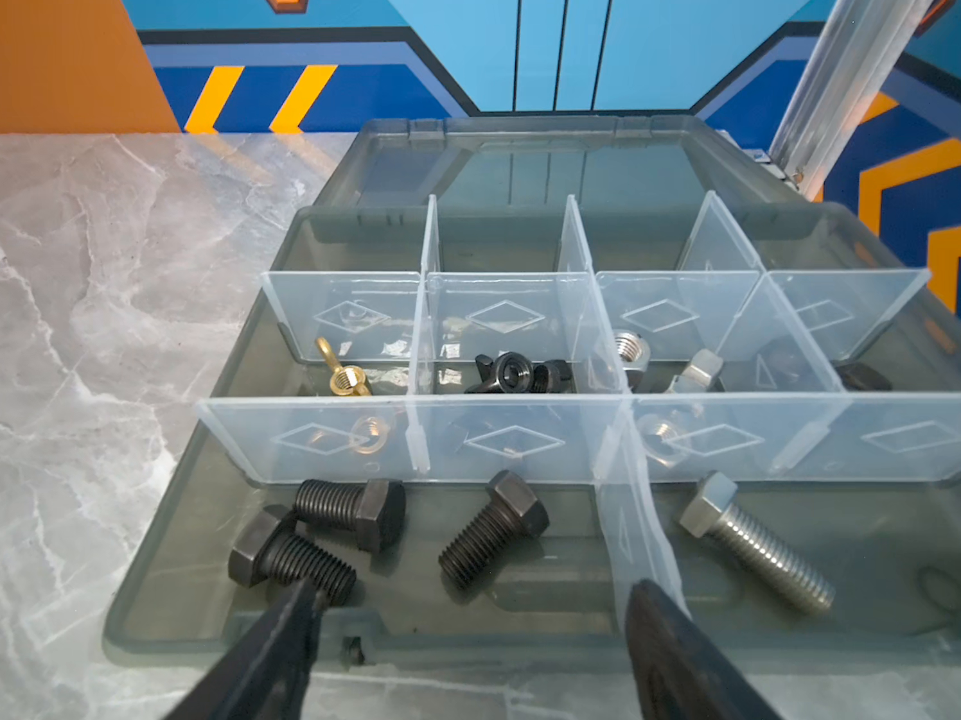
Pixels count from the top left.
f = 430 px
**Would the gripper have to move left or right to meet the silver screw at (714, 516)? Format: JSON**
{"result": "right"}

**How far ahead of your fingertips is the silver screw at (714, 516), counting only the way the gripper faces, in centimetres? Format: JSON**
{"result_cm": 5.2}

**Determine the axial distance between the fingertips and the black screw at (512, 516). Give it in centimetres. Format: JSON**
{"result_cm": 5.3}

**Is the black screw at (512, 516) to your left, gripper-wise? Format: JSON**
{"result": false}

